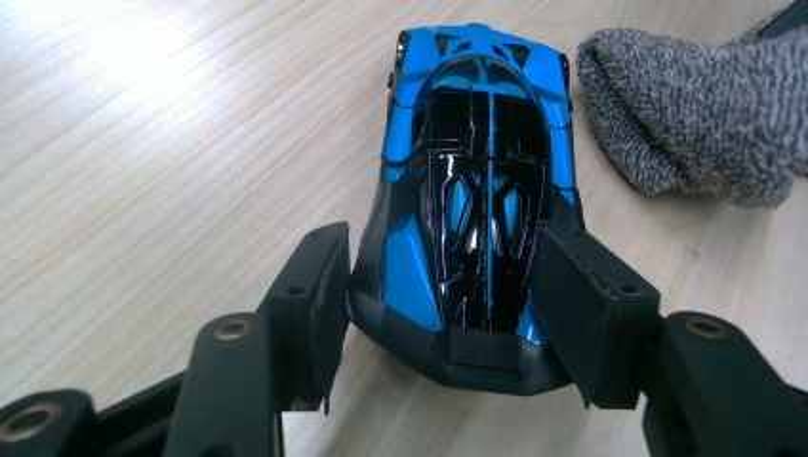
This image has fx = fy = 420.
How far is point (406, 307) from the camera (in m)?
0.088
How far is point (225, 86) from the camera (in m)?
0.176
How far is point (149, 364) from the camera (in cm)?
12.1
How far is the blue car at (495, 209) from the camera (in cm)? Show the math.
Actual size ~ 5.2 cm
Edges: (376, 199), (579, 216)
Apparent size = sqrt((579 - 376)**2 + (216 - 199)**2) = 204 px
Distance = focal length * actual size / apparent size = 420 * 5.2 / 204 = 10.7 cm
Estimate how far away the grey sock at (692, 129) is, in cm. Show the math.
Actual size ~ 5.1 cm
Edges: (692, 44), (692, 193)
Apparent size = 193 - 44 = 149 px
Distance = focal length * actual size / apparent size = 420 * 5.1 / 149 = 14.4 cm
